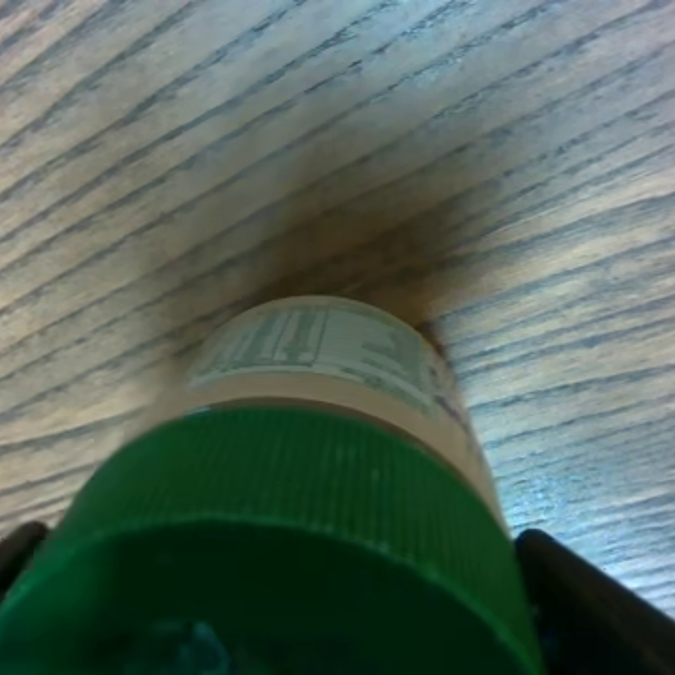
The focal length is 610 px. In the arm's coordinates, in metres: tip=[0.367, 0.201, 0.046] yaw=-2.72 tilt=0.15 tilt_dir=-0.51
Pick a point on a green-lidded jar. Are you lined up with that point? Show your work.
Green-lidded jar: at (280, 542)
Where the gripper would land: (318, 414)
Gap right in the image ≈ 0.001 m
Gap up in the image ≈ 0.025 m (measured parallel to the ground, though from here the point appears below the landing spot)
Image right, in the arm's axes = (cos(yaw), sin(yaw)) = (cos(-2.72), sin(-2.72)) = (-0.912, -0.409)
Image up, in the arm's axes = (-sin(yaw), cos(yaw)) = (0.409, -0.912)
Move = gap right × image right + gap up × image up = 0.001 × (-0.912, -0.409) + 0.025 × (0.409, -0.912) = (0.009, -0.023) m
New position = tip + move = (0.367, 0.201) + (0.009, -0.023) = (0.376, 0.178) m
Length of the move = √(0.009² + (-0.023)²) = 0.025 m
Lined up (within 0.02 m)? 0.025 ≥ 0.02, so no
